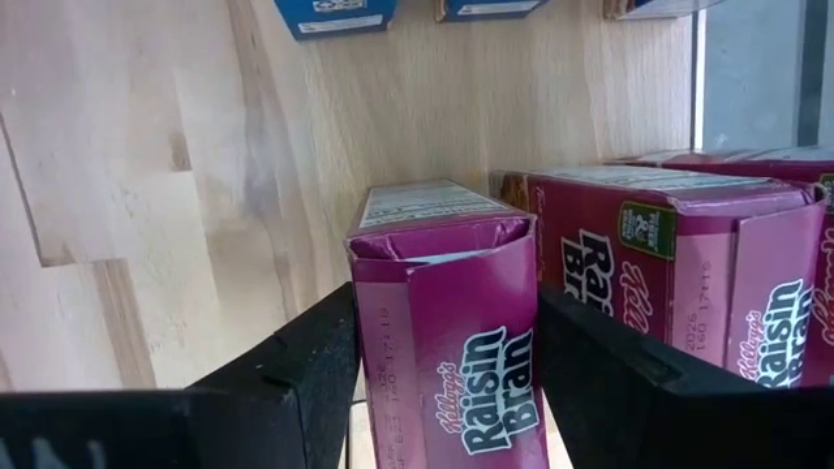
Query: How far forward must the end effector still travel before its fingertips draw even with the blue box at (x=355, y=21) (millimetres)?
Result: The blue box at (x=355, y=21): 86 mm.
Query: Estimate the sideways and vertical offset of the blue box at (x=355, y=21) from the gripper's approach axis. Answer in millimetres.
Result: The gripper should go 33 mm left and 75 mm up.
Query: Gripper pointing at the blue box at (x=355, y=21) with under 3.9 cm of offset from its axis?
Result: no
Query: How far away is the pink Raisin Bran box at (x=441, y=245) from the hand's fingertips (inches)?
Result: My estimate: 1.0 in.
